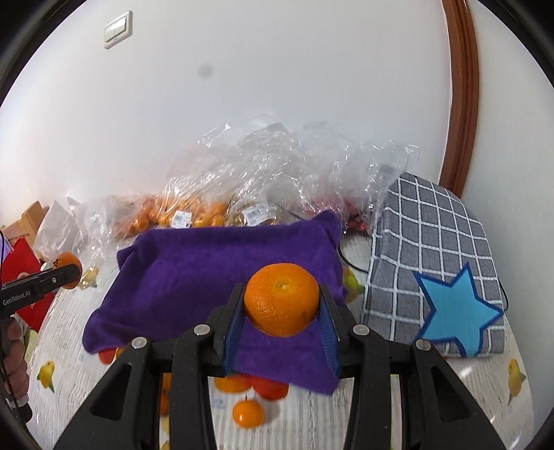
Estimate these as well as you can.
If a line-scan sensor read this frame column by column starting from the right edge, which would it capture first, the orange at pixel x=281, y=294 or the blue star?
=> the blue star
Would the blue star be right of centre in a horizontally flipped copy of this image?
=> no
